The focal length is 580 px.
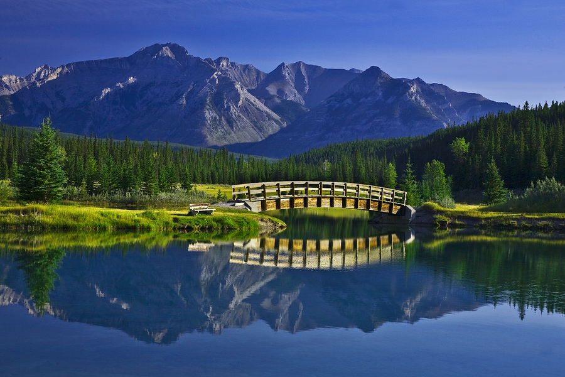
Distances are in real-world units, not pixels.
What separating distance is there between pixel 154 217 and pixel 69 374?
119ft

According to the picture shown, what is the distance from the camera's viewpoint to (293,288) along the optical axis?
89.2 ft

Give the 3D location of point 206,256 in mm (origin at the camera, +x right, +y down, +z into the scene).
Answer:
(-4714, 4210, 35938)

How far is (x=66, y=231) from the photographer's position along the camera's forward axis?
47125 millimetres

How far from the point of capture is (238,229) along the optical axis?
52.2m

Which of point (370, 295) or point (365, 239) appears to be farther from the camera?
point (365, 239)

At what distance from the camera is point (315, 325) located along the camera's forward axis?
20.8 metres

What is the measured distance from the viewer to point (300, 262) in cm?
3612

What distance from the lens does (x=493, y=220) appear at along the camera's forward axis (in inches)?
2391

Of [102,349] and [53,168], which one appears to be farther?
[53,168]

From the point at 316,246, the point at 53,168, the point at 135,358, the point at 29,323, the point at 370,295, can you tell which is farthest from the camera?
the point at 53,168

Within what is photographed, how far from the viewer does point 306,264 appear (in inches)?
1395

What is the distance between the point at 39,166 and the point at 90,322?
3946cm

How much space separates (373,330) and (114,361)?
29.4 feet

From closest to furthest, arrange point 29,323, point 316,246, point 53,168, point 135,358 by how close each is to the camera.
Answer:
point 135,358, point 29,323, point 316,246, point 53,168

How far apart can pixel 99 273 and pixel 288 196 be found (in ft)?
94.6

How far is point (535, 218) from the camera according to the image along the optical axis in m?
58.5

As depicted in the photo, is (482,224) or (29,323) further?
(482,224)

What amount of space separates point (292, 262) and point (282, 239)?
12.2 meters

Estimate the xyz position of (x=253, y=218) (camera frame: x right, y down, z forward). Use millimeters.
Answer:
(-2665, 2841, 54250)

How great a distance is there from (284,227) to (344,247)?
14.8 metres

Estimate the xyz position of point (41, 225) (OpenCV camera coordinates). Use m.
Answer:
(-19.95, 3.04, 48.19)

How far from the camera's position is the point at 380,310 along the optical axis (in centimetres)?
2341
